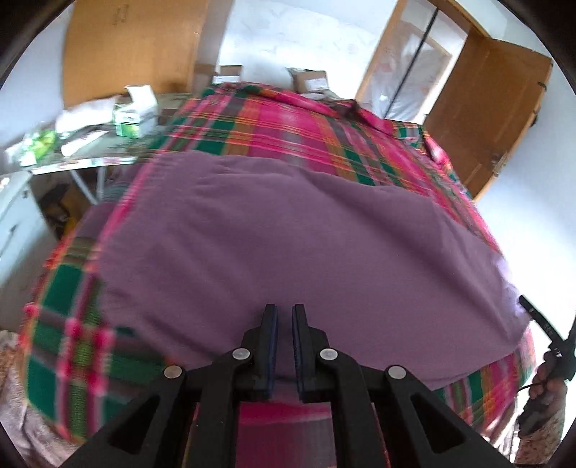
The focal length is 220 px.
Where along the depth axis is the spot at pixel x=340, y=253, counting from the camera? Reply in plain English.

0.15 metres or so.

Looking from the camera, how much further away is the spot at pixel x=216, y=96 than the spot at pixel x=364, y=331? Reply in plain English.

By about 0.21 metres.

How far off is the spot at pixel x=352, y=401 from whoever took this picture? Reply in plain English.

Maybe 0.05 metres.

